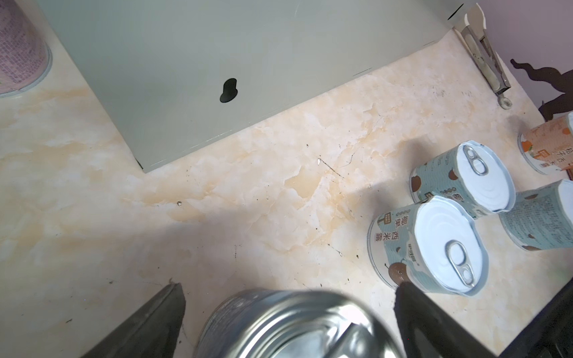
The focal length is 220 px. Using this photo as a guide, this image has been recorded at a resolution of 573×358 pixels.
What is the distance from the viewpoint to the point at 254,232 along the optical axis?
0.665 ft

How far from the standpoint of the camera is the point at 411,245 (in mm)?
182

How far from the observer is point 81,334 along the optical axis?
0.15 m

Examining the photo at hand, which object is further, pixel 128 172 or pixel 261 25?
pixel 128 172

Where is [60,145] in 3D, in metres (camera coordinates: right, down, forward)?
(-0.180, -0.025, 0.179)

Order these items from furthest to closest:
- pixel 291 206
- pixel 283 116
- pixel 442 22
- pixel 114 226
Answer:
pixel 442 22 → pixel 283 116 → pixel 291 206 → pixel 114 226

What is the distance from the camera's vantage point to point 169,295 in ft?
0.29

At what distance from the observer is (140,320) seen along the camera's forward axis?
0.07 m

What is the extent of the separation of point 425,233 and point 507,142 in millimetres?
337

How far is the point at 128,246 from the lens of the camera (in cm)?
17.2

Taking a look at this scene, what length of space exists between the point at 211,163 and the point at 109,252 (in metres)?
0.10

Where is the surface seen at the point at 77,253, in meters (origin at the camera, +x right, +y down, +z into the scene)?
(-0.148, 0.049, 0.162)

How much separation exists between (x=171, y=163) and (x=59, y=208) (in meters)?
0.08

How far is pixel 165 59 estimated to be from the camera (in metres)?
0.11

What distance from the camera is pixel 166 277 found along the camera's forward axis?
17.3 centimetres

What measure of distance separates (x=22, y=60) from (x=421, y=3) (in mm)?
367

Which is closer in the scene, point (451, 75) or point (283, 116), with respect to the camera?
point (283, 116)
